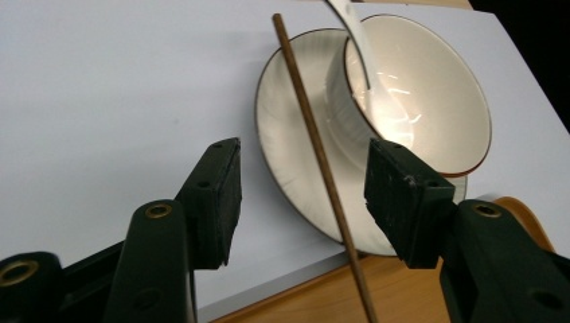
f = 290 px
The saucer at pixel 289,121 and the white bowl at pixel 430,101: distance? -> 106 millimetres
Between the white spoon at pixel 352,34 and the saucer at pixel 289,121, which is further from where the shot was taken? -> the saucer
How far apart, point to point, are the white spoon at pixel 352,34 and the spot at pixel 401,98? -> 78 millimetres
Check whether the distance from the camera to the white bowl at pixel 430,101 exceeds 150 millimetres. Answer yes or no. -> yes
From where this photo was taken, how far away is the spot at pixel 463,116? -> 201 millimetres
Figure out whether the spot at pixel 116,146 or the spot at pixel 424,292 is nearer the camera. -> the spot at pixel 116,146
